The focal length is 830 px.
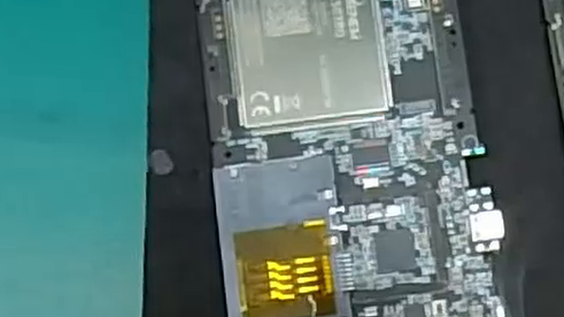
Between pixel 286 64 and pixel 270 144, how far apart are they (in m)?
0.022

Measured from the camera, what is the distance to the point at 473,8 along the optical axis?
23.9cm

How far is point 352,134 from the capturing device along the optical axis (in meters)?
0.229

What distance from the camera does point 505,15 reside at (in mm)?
237

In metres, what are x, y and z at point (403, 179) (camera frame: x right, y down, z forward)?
(0.033, 0.006, 0.225)

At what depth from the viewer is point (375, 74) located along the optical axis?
230mm

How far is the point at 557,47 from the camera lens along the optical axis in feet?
0.750

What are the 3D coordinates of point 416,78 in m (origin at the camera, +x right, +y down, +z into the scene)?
(0.038, -0.022, 0.230)

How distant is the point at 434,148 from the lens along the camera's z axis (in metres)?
0.226

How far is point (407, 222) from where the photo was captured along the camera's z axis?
0.223 m

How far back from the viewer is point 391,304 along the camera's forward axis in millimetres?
219

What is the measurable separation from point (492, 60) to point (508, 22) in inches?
0.49

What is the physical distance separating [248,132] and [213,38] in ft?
0.093

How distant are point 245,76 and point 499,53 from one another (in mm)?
72

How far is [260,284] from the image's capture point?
221 mm

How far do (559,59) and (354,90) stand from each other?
0.191 ft

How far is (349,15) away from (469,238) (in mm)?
70

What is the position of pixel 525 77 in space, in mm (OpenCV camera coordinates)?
(69, -23, 232)
